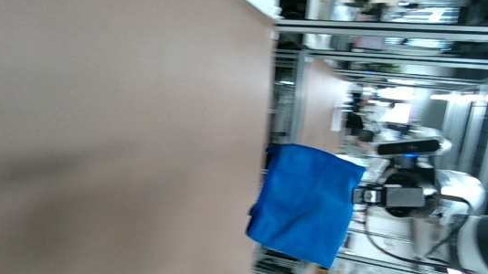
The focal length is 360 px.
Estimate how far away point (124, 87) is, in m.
0.64
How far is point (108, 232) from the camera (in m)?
0.66
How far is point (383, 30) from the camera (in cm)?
128.4
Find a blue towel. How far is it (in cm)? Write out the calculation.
Pixel: (303, 203)
Edges: (261, 189), (351, 218)
Size in pixels = sqrt((351 - 261)^2 + (218 - 189)^2) = 95 px
Real size: about 14.2 cm
Distance from the camera = focal length * real size / size in pixels = 360 * 14.2 / 95 = 53.8 cm
